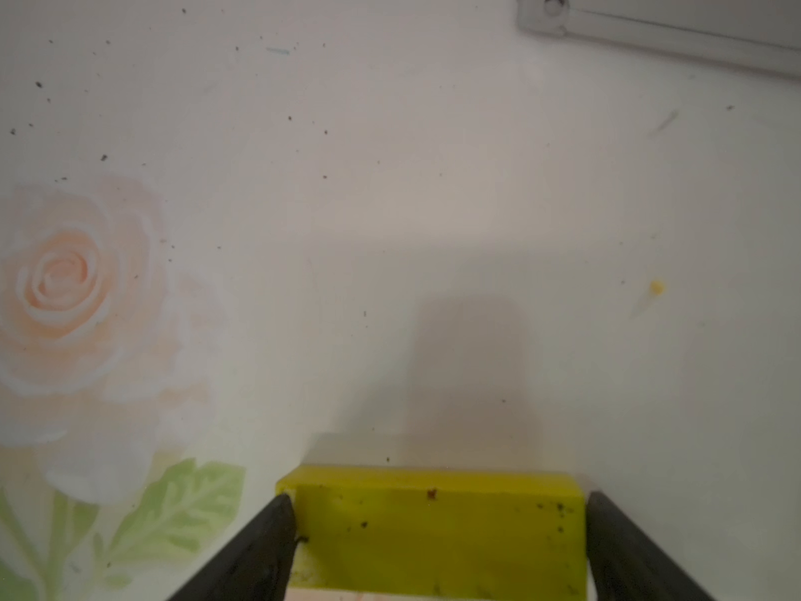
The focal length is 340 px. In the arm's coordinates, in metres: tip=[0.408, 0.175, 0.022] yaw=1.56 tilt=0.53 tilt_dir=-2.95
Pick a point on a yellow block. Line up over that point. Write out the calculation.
Yellow block: pixel (442, 533)
Going straight down, the gripper lands at: (440, 504)
Gap right in the image ≈ 0.001 m
Gap up in the image ≈ -0.004 m
Image right, in the arm's axes = (cos(yaw), sin(yaw)) = (cos(1.56), sin(1.56)) = (0.011, 1.000)
Image up, in the arm's axes = (-sin(yaw), cos(yaw)) = (-1.000, 0.011)
Move = gap right × image right + gap up × image up = 0.001 × (0.011, 1.000) + (-0.004) × (-1.000, 0.011) = (0.004, 0.001) m
New position = tip + move = (0.408, 0.175) + (0.004, 0.001) = (0.412, 0.176) m
Length of the move = √(0.004² + 0.001²) = 0.004 m
Lined up before moving (within 0.02 m)? 0.004 < 0.02, so yes
